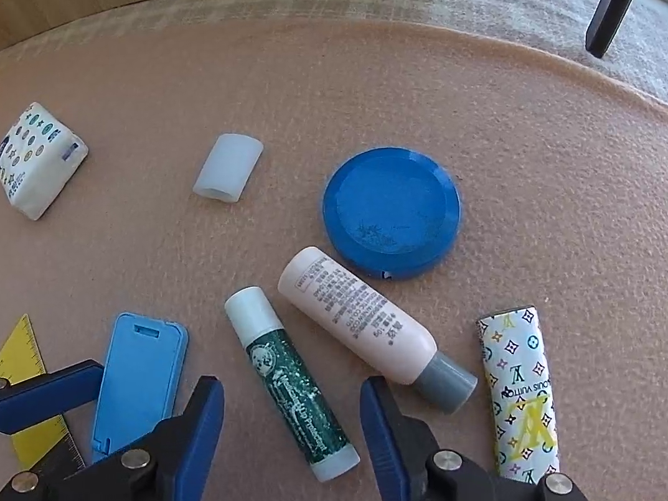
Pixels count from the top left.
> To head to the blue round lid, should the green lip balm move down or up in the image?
up
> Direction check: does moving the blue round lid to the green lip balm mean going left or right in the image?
left
